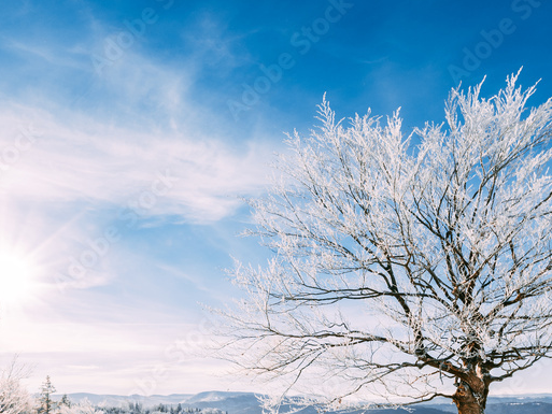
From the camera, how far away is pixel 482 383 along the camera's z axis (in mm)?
8892

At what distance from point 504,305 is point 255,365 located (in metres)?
4.43

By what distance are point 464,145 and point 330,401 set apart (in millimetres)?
5310

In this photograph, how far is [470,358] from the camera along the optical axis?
8.55 metres

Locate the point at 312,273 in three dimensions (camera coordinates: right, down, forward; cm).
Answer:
(63, 130, 870)

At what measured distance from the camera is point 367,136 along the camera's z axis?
917cm

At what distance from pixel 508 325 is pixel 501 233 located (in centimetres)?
150

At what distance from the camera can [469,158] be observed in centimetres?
875

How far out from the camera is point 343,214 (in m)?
8.97

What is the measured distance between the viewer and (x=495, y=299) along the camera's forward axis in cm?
795

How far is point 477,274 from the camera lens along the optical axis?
27.4 feet

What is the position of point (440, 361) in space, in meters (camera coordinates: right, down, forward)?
(2.97, 2.91, 8.69)

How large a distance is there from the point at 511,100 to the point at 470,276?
3314 mm

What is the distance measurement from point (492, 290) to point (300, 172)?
4.10 meters

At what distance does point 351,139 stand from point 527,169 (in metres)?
3.08

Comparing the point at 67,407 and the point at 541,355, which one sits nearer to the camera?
the point at 541,355

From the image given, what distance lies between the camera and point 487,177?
894cm

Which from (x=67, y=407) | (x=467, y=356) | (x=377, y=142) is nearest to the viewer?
(x=467, y=356)

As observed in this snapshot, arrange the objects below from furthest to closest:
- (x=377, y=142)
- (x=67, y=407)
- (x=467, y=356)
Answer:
(x=67, y=407) > (x=377, y=142) > (x=467, y=356)

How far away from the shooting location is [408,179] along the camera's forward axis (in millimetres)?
8232

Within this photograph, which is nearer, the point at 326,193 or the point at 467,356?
the point at 467,356

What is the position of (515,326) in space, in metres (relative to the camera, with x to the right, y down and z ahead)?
(3.80, 1.97, 7.80)

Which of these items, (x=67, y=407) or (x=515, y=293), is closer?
(x=515, y=293)
